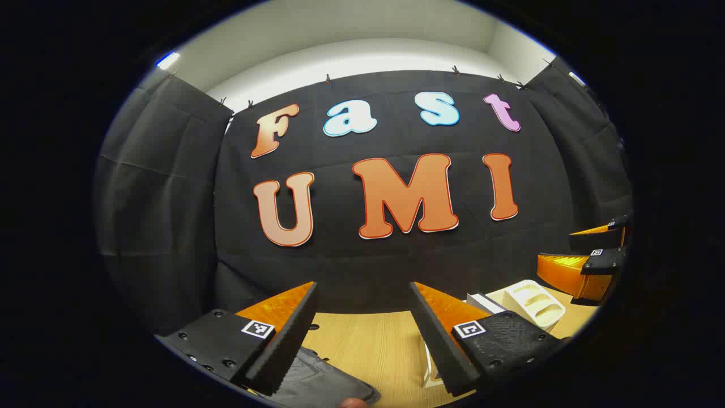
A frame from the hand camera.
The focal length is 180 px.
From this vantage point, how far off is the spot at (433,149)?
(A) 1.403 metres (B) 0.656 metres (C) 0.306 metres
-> B
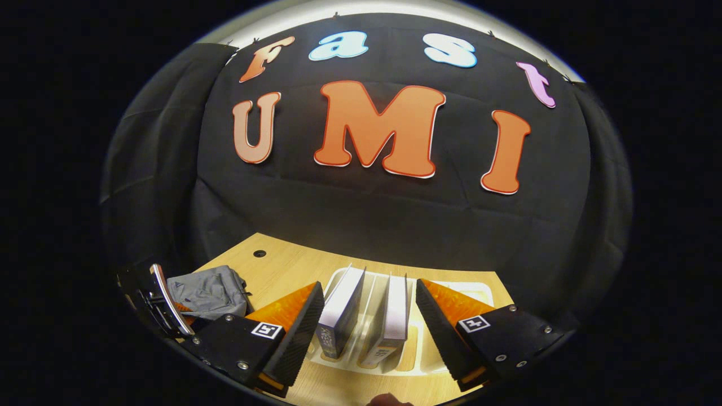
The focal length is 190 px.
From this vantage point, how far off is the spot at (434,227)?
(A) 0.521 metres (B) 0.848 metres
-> A
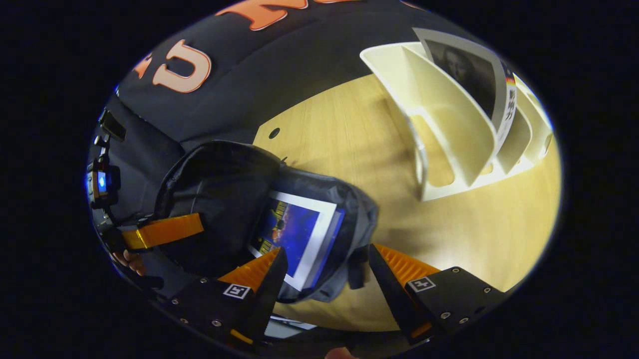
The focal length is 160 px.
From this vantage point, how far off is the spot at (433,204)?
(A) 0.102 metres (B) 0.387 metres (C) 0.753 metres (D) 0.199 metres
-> D
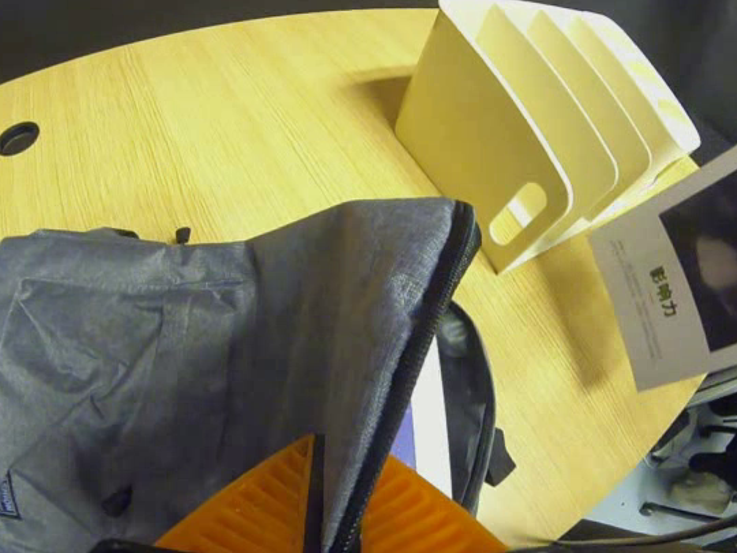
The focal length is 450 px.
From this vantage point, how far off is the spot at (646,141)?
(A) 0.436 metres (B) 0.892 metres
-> A
